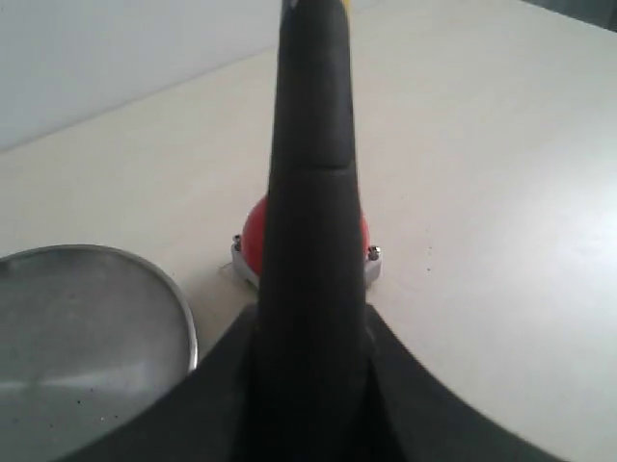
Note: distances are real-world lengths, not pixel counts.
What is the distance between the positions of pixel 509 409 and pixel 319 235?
26.9 cm

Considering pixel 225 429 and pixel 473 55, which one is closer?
pixel 225 429

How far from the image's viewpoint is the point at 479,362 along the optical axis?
318mm

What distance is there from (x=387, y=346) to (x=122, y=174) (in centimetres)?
40.2

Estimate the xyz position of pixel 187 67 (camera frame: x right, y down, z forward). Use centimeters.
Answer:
(-14.2, -16.9, 56.7)

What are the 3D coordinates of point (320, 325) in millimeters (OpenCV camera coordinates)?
(2, 20, 82)

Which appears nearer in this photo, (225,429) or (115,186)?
(225,429)

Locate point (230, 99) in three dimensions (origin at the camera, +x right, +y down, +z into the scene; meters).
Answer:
(-0.087, -0.126, 0.541)

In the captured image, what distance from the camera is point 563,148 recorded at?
0.496 m

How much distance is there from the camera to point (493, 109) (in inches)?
21.51

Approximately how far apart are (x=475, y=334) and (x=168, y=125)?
0.358 metres

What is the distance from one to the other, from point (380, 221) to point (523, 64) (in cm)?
37.1

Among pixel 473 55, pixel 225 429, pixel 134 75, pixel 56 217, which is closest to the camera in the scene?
pixel 225 429

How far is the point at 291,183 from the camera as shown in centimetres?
9.4

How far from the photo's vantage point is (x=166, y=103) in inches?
20.86

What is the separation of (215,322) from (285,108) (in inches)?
10.09

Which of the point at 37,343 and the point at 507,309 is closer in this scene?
the point at 37,343

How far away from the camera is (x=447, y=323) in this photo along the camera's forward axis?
0.339 metres

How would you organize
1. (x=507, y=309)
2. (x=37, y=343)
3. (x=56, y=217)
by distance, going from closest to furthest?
1. (x=37, y=343)
2. (x=507, y=309)
3. (x=56, y=217)

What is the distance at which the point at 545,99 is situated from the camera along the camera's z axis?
56.4 cm

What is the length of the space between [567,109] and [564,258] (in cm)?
24.4

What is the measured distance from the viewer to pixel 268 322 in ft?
0.282

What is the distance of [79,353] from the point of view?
0.310 metres
